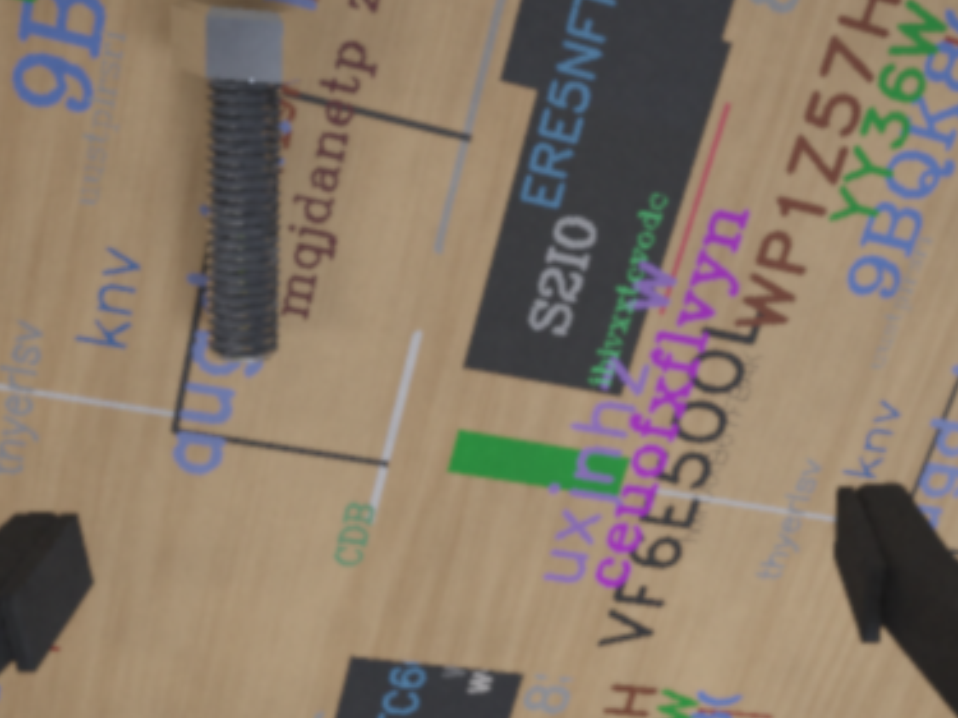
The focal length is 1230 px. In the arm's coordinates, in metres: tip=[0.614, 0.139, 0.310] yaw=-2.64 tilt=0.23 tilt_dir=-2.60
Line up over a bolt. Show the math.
Bolt: pixel (243, 154)
Going straight down, the gripper lands at: (360, 165)
Error right in the picture ≈ -0.030 m
Error up in the picture ≈ 0.012 m
Picture right, in the arm's axes = (cos(yaw), sin(yaw)) = (cos(-2.64), sin(-2.64)) = (-0.877, -0.481)
Picture up, in the arm's axes = (-sin(yaw), cos(yaw)) = (0.481, -0.877)
Move = error right * picture right + error up * picture up = -0.030 * (-0.877, -0.481) + 0.012 * (0.481, -0.877) = (0.032, 0.004) m
New position = tip + move = (0.614, 0.139) + (0.032, 0.004) = (0.646, 0.143) m
Distance to move = sqrt(0.032^2 + 0.004^2) = 0.032 m
Lined up before the move (within 0.02 m)? 0.032 >= 0.02, so no
